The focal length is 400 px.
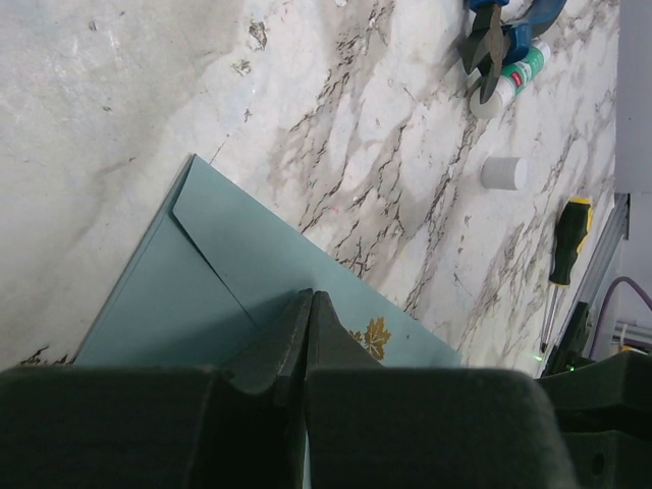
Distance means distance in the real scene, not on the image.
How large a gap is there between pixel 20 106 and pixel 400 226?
150 mm

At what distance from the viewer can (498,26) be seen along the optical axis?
198 mm

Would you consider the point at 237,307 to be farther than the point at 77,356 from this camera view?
Yes

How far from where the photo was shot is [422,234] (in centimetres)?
20.9

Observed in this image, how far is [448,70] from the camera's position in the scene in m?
0.20

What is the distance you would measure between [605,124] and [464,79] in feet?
1.17

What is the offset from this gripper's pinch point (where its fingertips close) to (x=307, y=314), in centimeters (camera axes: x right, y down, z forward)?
(0.0, 0.0, -3.1)

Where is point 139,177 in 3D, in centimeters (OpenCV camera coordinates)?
(-5.0, -1.9, 10.4)

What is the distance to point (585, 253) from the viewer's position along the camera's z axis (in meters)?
0.49

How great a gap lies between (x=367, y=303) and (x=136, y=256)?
0.10m

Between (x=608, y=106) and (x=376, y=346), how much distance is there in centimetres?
45.6

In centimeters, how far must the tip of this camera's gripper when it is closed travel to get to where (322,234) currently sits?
2.6

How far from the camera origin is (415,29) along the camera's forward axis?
0.18 meters

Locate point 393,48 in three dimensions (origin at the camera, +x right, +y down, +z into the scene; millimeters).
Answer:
(27, -86, 169)

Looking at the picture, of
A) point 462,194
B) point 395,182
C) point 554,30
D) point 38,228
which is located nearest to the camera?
point 38,228

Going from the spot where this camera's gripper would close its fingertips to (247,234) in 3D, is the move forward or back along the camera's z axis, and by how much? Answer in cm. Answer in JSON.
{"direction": "back", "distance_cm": 1.8}

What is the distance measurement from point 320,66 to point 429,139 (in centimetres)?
7.9

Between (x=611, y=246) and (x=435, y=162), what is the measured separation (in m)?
0.54

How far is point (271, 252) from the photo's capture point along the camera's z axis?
139 millimetres

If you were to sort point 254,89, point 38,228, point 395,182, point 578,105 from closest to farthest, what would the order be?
point 38,228 < point 254,89 < point 395,182 < point 578,105

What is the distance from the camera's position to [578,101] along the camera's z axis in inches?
14.61

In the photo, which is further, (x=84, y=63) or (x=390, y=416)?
(x=84, y=63)

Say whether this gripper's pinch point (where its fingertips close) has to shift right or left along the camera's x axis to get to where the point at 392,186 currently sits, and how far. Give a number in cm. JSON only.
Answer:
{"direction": "right", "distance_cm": 3.6}

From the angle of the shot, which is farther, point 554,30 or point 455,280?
point 554,30

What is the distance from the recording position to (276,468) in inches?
2.62

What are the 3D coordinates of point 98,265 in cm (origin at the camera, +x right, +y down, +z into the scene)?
(-5.9, 0.4, 10.1)

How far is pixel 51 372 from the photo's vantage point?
3.4cm
